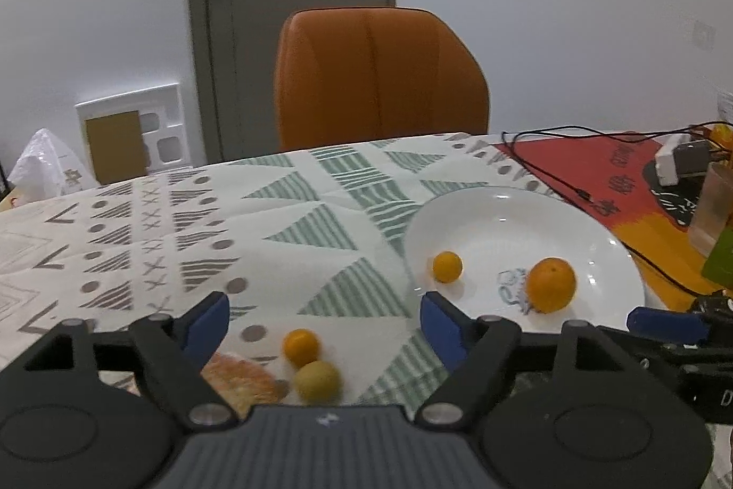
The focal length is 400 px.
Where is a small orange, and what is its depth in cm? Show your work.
Pixel: (447, 266)
Edges: (447, 251), (447, 284)
Apparent span = 284 - 251 = 33 px
Actual span ~ 2.5 cm
Depth = focal length * actual span / apparent span = 400 * 2.5 / 33 = 30.3 cm
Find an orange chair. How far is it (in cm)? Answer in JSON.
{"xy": [379, 78], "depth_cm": 77.3}
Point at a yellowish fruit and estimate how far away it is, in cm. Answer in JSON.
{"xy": [316, 382], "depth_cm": 21.1}
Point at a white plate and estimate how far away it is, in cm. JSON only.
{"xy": [491, 217], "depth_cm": 34.2}
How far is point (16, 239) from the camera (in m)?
0.342
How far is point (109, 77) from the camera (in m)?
1.375
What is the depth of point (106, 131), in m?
1.426
